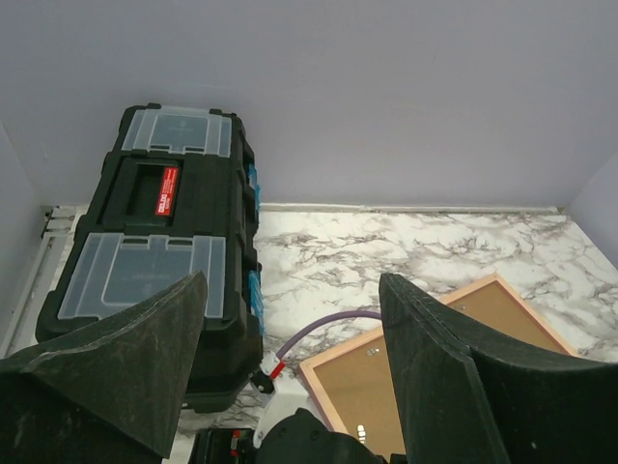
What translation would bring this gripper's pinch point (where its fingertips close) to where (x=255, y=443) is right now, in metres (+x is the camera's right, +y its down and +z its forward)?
(-0.043, 0.163, 0.182)

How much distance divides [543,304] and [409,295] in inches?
29.10

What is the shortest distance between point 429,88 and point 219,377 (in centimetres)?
55.8

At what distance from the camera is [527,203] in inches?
36.70

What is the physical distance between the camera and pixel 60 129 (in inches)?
23.11

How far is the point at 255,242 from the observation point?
2.305 ft

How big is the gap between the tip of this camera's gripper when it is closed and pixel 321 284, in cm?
51.5

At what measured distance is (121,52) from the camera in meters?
0.520

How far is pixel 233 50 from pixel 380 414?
55.2cm

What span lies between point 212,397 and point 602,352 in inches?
26.45

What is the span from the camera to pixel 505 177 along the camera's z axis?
0.847 metres

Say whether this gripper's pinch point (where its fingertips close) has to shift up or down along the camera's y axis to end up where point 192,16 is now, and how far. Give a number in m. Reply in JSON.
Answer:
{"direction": "up", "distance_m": 0.313}

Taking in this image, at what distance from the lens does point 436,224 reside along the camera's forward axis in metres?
0.826

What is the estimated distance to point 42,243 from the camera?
648 millimetres

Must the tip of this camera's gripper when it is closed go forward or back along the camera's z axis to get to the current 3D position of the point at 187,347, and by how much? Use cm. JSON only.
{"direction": "back", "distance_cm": 2.2}

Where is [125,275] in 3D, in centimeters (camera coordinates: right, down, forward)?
(-18.0, 3.7, 36.3)

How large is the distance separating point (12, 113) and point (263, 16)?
0.399 metres

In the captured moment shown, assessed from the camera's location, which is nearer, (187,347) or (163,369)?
(163,369)

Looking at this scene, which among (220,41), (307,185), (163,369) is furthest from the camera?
(307,185)

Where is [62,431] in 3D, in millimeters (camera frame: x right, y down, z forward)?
(-42, 33, 64)

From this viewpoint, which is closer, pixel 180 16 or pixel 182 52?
pixel 180 16

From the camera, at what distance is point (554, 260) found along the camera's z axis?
2.666ft

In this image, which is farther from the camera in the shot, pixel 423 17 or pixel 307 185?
pixel 307 185

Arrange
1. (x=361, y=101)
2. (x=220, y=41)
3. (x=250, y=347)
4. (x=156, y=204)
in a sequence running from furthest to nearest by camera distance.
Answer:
(x=361, y=101) > (x=220, y=41) > (x=156, y=204) > (x=250, y=347)

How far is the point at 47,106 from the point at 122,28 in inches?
6.87

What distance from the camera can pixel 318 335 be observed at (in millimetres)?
589

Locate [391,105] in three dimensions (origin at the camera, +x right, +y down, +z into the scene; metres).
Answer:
(0.139, -0.228, 0.658)
